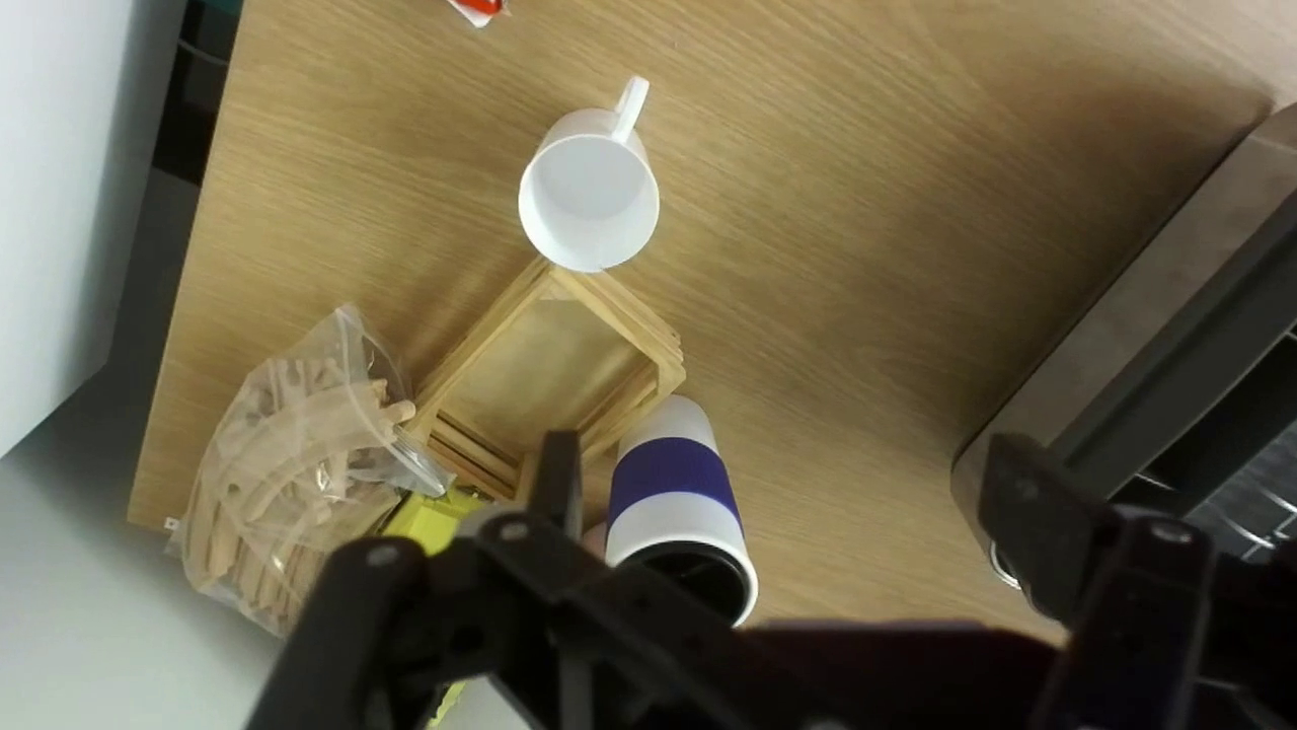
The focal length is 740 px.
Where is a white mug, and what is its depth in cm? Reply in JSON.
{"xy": [588, 191], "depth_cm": 38.7}
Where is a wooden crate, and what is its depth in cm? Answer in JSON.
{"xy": [564, 361], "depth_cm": 51.5}
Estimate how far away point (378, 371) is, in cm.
51.3
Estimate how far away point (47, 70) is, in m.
0.425
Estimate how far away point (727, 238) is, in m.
0.475
